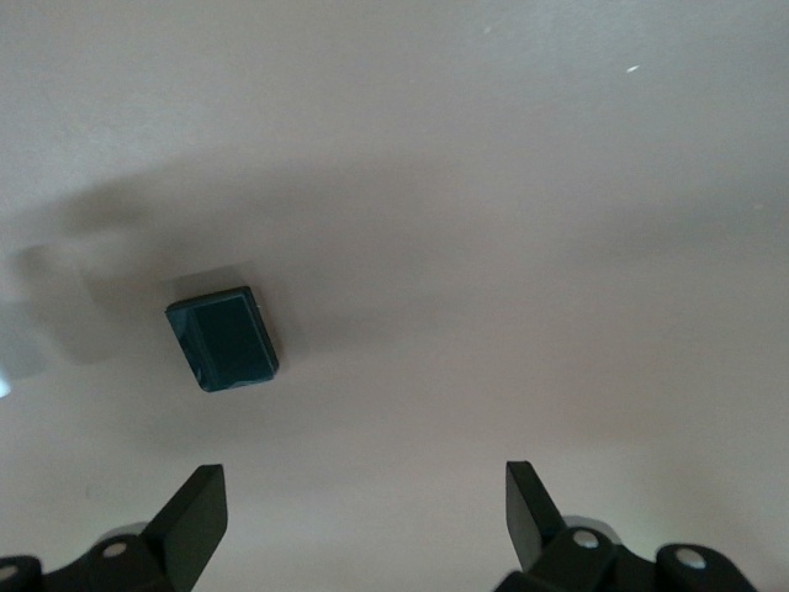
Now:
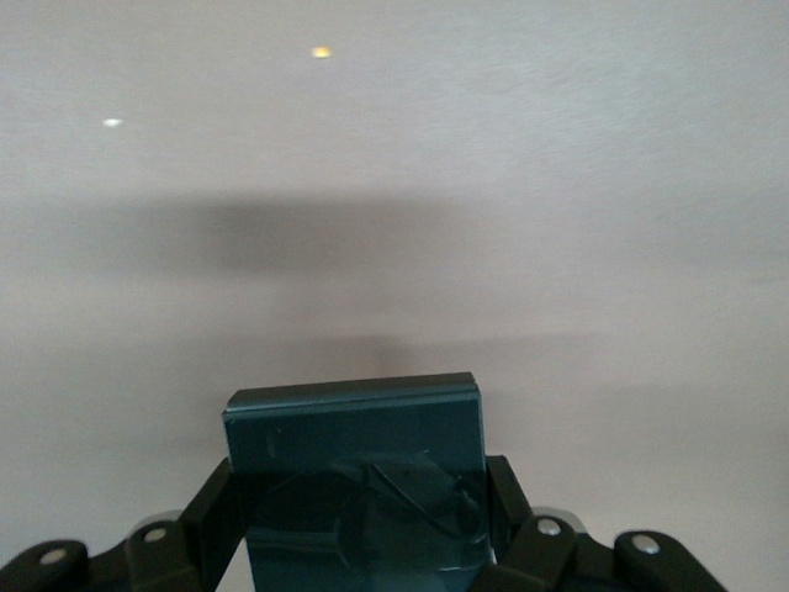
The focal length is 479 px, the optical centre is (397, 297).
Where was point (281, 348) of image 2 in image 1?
[732, 183]
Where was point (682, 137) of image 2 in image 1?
out of view
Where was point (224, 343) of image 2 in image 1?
[697, 188]
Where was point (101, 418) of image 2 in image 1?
[617, 252]
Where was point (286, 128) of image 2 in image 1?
[747, 46]
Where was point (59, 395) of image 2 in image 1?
[593, 242]
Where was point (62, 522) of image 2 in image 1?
[587, 322]
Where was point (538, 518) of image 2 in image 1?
on the gripper
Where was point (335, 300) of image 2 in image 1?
[769, 145]
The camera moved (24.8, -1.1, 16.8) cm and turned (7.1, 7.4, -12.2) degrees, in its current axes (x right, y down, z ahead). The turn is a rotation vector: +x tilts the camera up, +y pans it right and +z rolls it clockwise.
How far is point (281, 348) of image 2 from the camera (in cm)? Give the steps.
Same point in image 1: (732, 183)
Lens distortion: small
With the camera's turn undone = (732, 183) rotated by (-7.1, -7.4, 12.2) degrees = (653, 310)
Disparity in x = 653 - 281 = 372 px
Pixels from centre = 653 - 397 = 256 px
Depth = (focal length · move right - pixels from centre · move ahead) / disparity = (479 · 24.8 - 256 · 16.8) / 372 = (11879.2 - 4300.8) / 372 = 7578.4 / 372 = 20.4 cm
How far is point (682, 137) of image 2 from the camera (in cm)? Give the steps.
Same point in image 1: out of view, so can't triangulate
Estimated depth ≈ 17.5 cm
